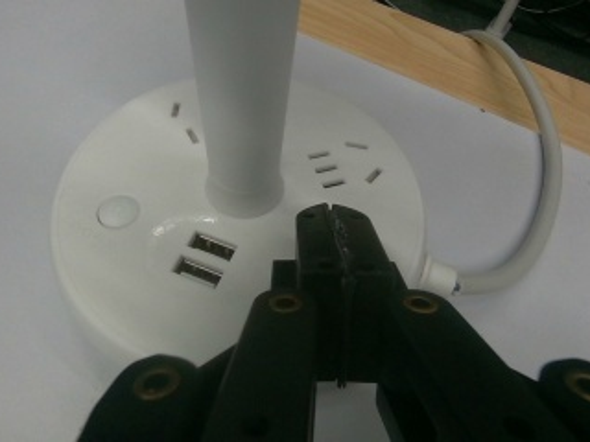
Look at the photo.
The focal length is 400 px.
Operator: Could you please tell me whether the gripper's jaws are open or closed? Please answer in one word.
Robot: Closed
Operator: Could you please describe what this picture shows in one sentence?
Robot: A black robotic gripper is in front of a round white power strip base with sockets, USB ports, a central post and a thick pale cable, resting on a white surface with a wooden edge behind it.
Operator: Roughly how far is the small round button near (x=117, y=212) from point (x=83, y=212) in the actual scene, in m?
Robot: 0.010
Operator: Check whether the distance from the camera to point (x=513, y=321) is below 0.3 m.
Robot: Yes.
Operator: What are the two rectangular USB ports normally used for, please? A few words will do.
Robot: Charging or powering electronic devices
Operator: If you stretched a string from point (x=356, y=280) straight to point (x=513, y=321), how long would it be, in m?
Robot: 0.097
